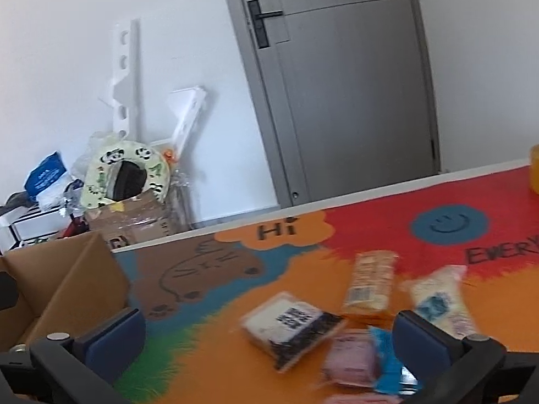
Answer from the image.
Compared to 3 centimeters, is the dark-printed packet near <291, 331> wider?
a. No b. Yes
b
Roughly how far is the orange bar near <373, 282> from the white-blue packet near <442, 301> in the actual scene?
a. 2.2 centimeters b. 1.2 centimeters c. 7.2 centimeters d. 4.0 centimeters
c
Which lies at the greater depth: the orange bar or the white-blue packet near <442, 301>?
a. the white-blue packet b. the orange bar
b
